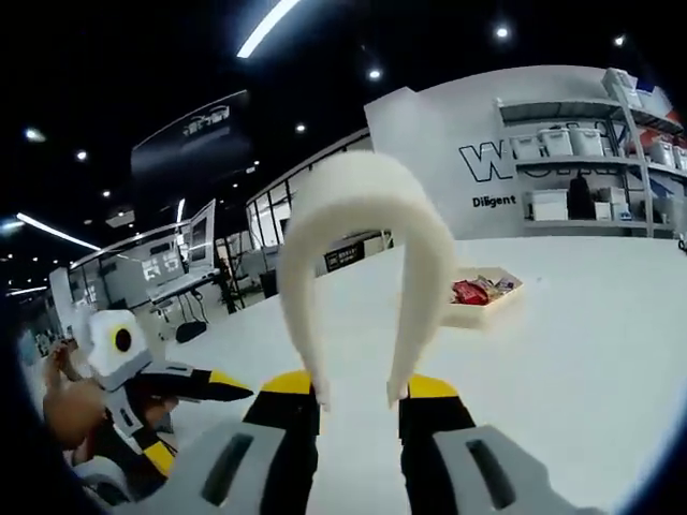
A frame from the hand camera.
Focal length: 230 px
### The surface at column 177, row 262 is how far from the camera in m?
~4.14 meters

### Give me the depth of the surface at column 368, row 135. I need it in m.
~3.23 meters

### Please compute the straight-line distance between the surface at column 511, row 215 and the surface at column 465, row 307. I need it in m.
~2.31 meters

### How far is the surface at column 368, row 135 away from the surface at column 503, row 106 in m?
~2.33 meters

